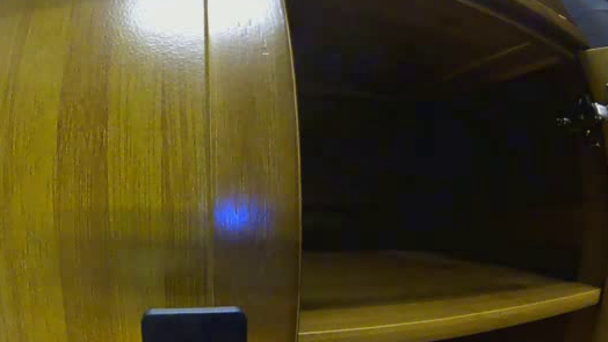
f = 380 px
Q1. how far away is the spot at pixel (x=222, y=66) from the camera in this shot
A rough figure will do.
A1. 13 centimeters.

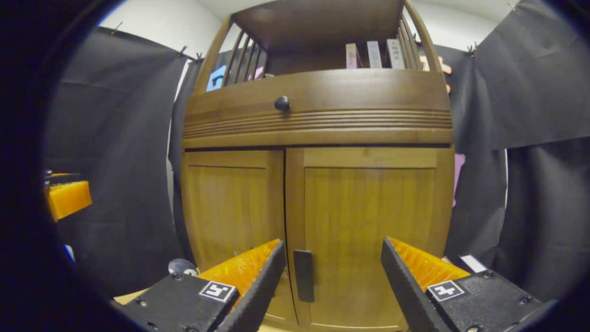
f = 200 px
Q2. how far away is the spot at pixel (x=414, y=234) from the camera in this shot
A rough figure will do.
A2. 25 centimeters.

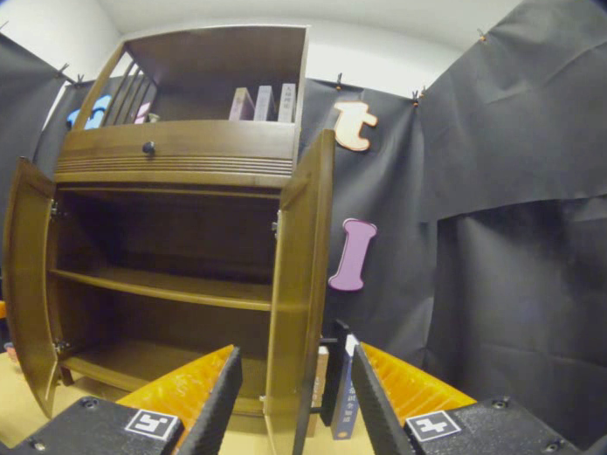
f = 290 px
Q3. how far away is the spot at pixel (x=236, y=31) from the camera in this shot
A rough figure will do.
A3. 62 centimeters.

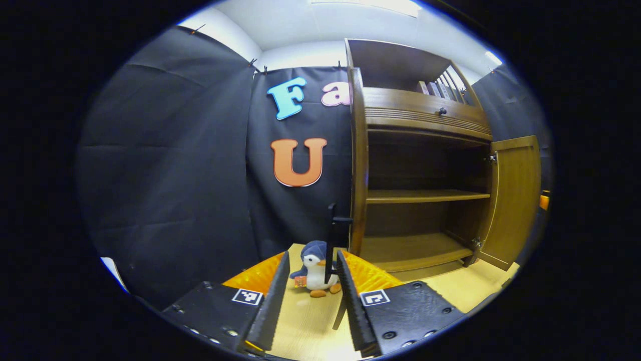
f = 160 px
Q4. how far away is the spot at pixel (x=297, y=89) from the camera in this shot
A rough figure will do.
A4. 84 centimeters.

